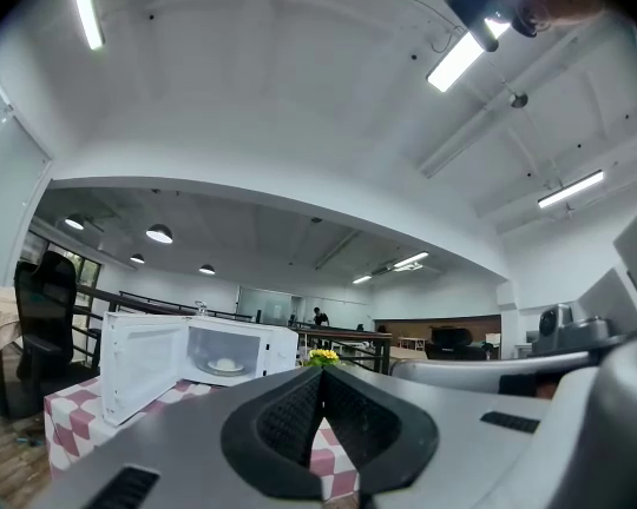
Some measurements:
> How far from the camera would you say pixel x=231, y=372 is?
0.570m or so.
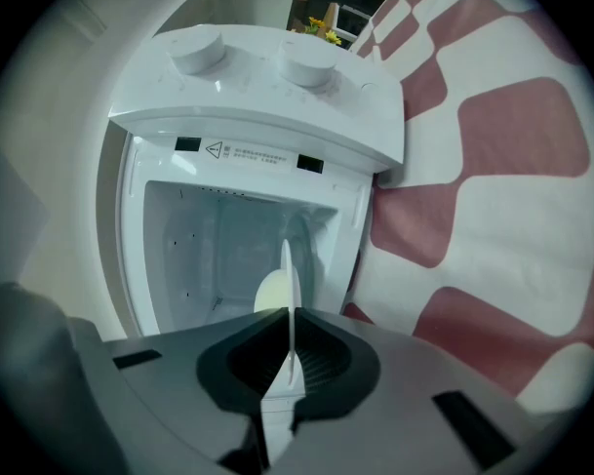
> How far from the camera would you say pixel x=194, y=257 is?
0.263m or so.
